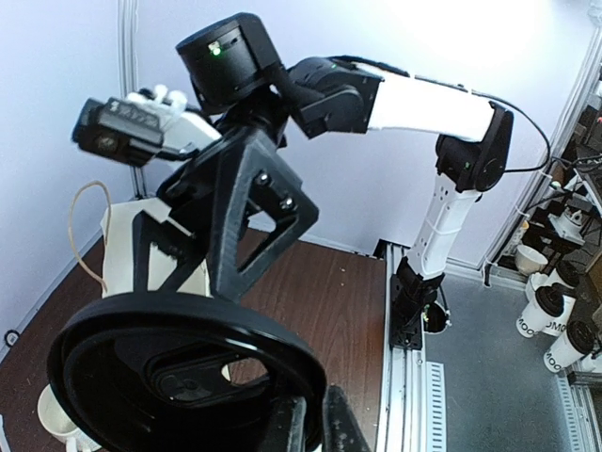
- Please report the distance between the lens and point [206, 407]. Report lengths in centimetres.
= 9.8
- Answer this for the image: point [107, 231] closer to the camera than point [538, 314]? Yes or no?
= Yes
- the depth at point [310, 111] in centimetres?
= 24.0
- Please give distance of point [107, 231] from point [126, 405]. Report lengths in centimetres.
= 32.2
- How long would a straight line from point [339, 209] to point [206, 407] be in centimetres?
= 70.9
- What depth does the camera see point [126, 405] at in centimetres?
= 9.0
